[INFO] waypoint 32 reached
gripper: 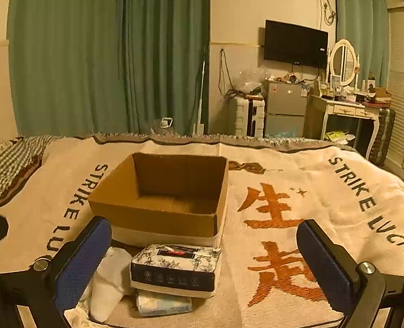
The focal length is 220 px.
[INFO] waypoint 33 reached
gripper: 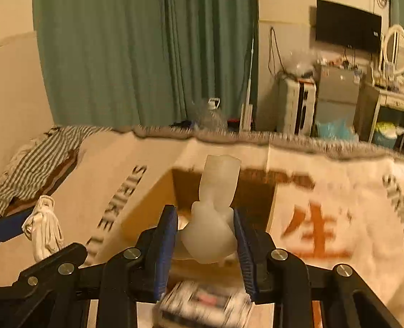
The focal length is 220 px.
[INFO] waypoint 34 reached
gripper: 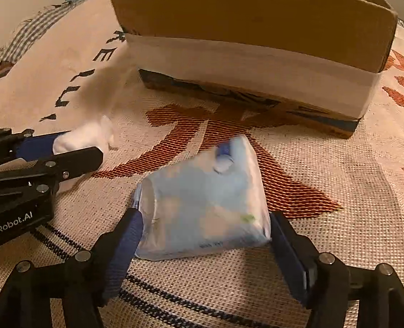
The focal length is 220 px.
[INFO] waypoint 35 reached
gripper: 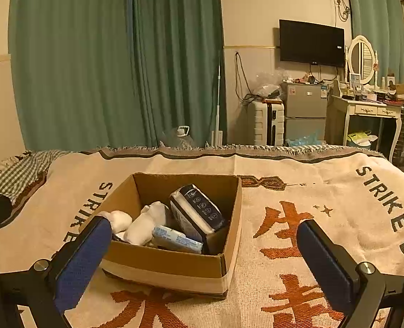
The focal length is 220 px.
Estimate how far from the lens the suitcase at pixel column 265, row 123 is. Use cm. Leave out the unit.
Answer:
178.3
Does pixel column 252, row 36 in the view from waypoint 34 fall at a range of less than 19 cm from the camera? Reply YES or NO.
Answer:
YES
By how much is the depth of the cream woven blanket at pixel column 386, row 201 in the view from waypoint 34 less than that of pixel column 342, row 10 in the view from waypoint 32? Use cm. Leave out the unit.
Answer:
152.7
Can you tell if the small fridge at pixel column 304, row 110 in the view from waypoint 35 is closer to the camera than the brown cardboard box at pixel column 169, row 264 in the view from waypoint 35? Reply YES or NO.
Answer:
NO
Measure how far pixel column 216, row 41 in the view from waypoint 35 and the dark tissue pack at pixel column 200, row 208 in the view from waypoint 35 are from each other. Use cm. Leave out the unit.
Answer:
208.4
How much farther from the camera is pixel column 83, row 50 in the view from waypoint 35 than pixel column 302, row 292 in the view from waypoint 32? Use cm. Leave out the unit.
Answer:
94.5
